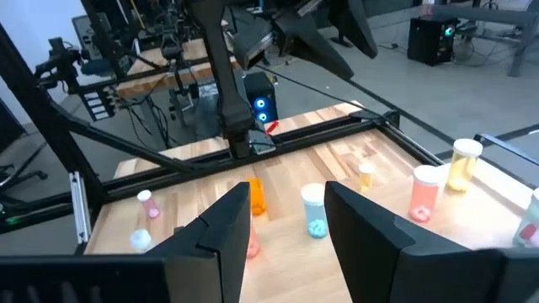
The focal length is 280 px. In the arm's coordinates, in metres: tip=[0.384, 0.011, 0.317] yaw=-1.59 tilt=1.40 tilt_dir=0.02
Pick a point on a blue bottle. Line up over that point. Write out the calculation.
Blue bottle: pixel (313, 209)
Where the gripper would land: below the picture
Gap right in the picture ≈ 0.014 m
Gap up in the picture ≈ 0.126 m
Picture right, in the arm's axes = (cos(yaw), sin(yaw)) = (cos(-1.59), sin(-1.59)) = (-0.019, -1.000)
Picture up, in the arm's axes = (-sin(yaw), cos(yaw)) = (1.000, -0.019)
Move = gap right × picture right + gap up × picture up = 0.014 × (-0.019, -1.000) + 0.126 × (1.000, -0.019) = (0.126, -0.016) m
New position = tip + move = (0.384, 0.011) + (0.126, -0.016) = (0.510, -0.005) m
Distance to move = √(0.126² + (-0.016)²) = 0.127 m
Already lined up (within 0.02 m)? 0.127 ≥ 0.02, so no
